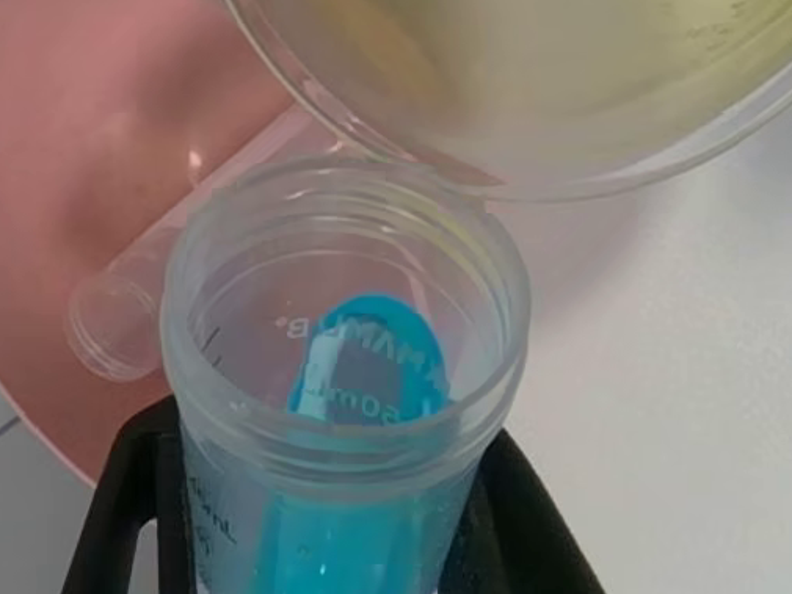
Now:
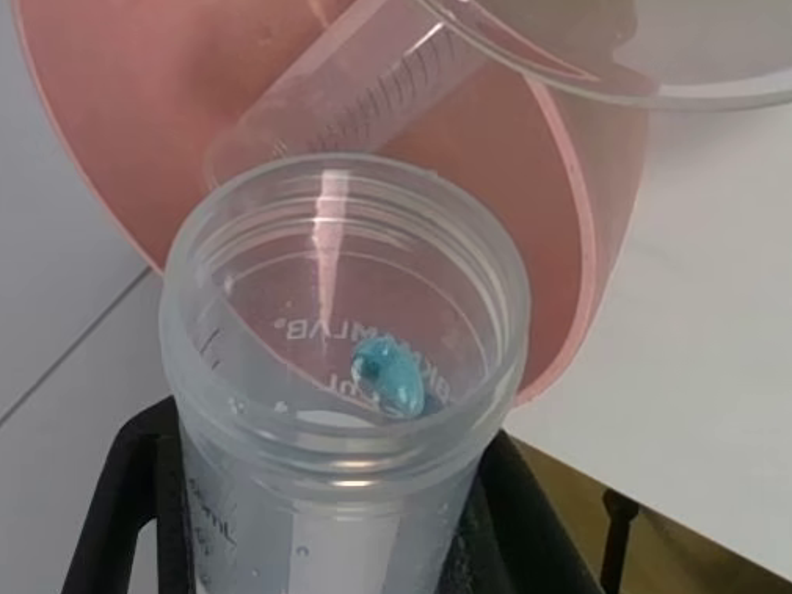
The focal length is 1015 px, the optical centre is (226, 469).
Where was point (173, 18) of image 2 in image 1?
[54, 167]
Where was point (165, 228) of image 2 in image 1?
[29, 367]
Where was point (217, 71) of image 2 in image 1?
[92, 222]
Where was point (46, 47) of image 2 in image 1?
out of view
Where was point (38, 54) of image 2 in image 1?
out of view
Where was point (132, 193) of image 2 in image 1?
out of view
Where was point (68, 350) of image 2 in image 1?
out of view
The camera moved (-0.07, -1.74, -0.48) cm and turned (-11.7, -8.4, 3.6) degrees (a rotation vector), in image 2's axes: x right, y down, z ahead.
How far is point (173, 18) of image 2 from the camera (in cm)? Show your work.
Match in image 1: (54, 167)
Lens distortion: small
Without the rotation = (54, 167) rotated by (11.7, 8.4, -3.6) degrees = (170, -62)
Disparity in y = -62 − 18 = -80 px
Pixels from centre = -62 − 469 = -531 px
Depth = (focal length × move down − pixels from centre × move ahead) ÷ disparity = (1015 × (-1.74) − (-531) × (-0.48)) ÷ (-80) = (-1766.1 − 254.88) ÷ (-80) = -2020.98 ÷ (-80) = 25.3 cm
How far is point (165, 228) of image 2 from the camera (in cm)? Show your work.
Match in image 1: (29, 367)
Lens distortion: small
Without the rotation = (29, 367) rotated by (11.7, 8.4, -3.6) degrees = (163, 162)
Disparity in y = 162 − 228 = -66 px
Pixels from centre = 162 − 469 = -307 px
Depth = (focal length × move down − pixels from centre × move ahead) ÷ disparity = (1015 × (-1.74) − (-307) × (-0.48)) ÷ (-66) = (-1766.1 − 147.36) ÷ (-66) = -1913.46 ÷ (-66) = 29.0 cm
